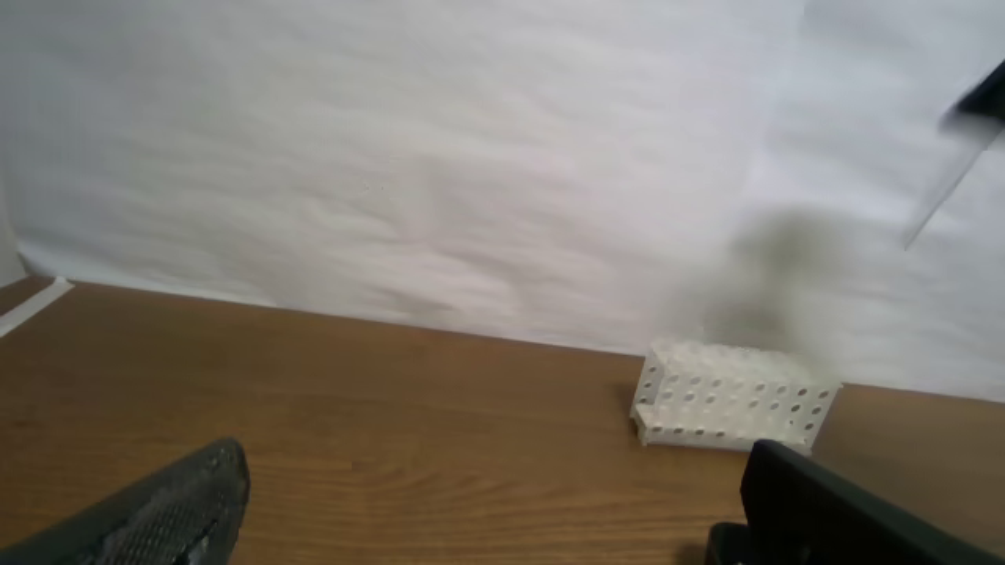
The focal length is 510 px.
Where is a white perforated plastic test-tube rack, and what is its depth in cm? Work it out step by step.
Pixel: (724, 397)
Edge pixels: (636, 390), (829, 403)
Apparent size = √((829 - 636)² + (403 - 390)²) = 193 px
Real size ≈ 18.7 cm
Depth = focal length · real size / apparent size = 510 · 18.7 / 193 = 49.4 cm
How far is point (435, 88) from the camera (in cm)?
55.4
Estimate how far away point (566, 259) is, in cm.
63.3
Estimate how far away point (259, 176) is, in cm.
59.8
